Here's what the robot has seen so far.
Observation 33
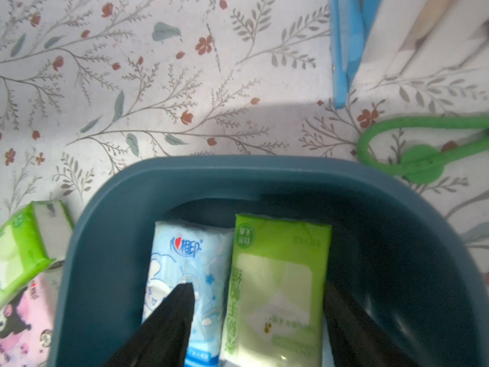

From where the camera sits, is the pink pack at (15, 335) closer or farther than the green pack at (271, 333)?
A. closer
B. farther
B. farther
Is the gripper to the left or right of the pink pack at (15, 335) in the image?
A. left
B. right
B. right
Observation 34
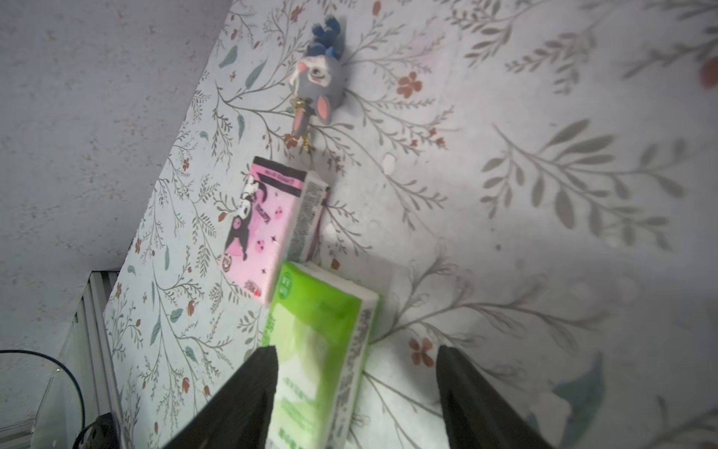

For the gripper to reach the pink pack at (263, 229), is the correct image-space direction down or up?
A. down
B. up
B. up
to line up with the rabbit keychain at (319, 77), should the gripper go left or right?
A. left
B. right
A. left
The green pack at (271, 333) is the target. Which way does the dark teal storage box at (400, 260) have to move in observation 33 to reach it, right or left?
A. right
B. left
B. left
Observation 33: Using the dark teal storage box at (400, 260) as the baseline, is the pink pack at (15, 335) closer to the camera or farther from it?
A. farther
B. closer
A. farther
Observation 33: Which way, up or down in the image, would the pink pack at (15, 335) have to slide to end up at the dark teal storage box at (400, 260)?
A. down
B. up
B. up
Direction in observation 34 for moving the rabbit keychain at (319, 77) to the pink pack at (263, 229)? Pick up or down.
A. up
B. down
B. down
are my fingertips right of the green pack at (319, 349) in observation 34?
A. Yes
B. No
A. Yes
